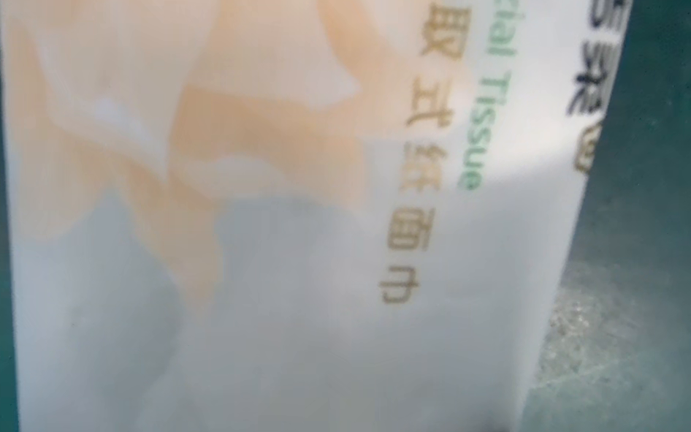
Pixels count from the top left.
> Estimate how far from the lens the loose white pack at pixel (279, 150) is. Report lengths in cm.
6.9
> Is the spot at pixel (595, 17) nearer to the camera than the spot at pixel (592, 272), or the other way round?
spot at pixel (595, 17)
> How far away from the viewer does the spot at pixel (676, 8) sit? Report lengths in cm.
11.4
